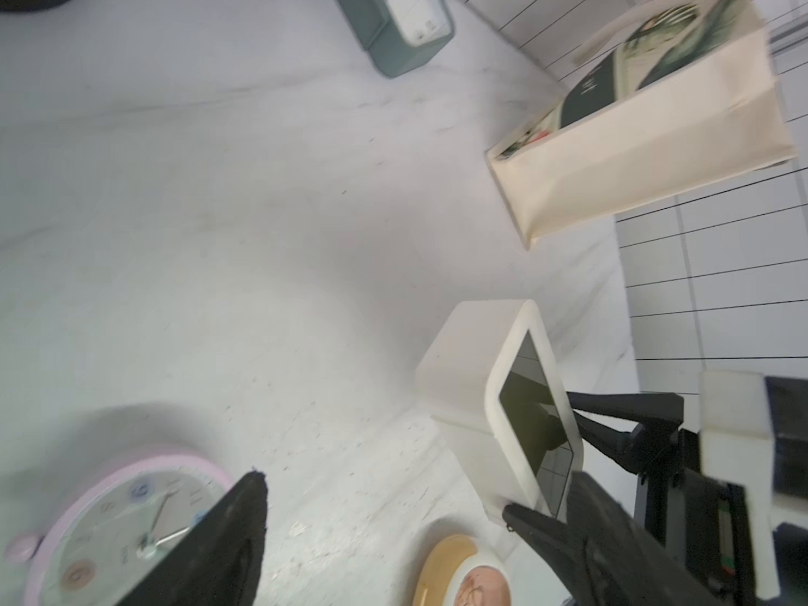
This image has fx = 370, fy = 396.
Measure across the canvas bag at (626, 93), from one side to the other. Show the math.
True span: about 20.7 cm
Edges: (604, 27), (661, 198)
Apparent span = sqrt((661 - 604)^2 + (198 - 27)^2) = 180 px
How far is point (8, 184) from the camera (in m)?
0.18
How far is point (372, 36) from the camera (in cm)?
33.7
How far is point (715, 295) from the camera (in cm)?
65.7
